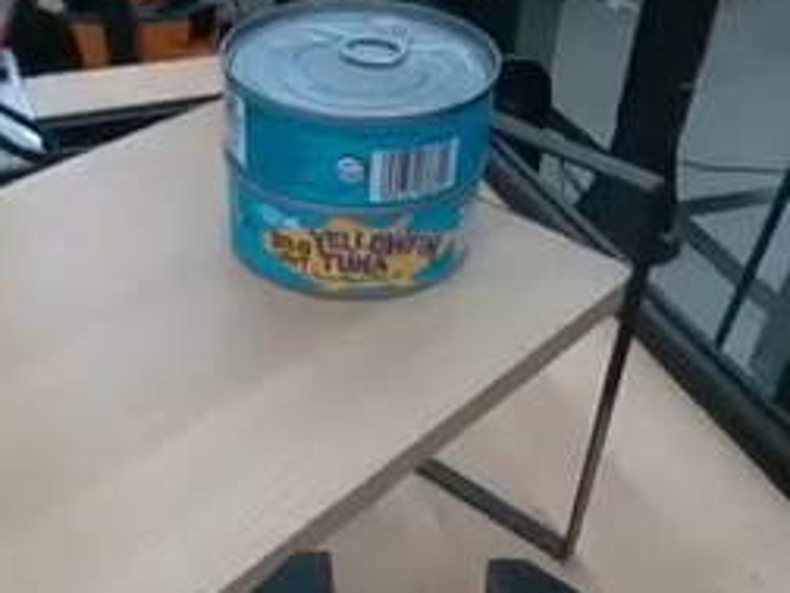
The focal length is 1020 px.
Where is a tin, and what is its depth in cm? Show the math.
Position in the image: (358, 73)
Endpoints: (227, 147), (487, 147)
Apparent size = 487 − 227 = 260 px
Actual size ≈ 7.8 cm
Distance from the camera = focal length × actual size ÷ apparent size = 1020 × 7.8 ÷ 260 = 30.6 cm
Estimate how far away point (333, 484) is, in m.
0.26
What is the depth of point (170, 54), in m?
2.05
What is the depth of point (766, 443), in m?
0.47
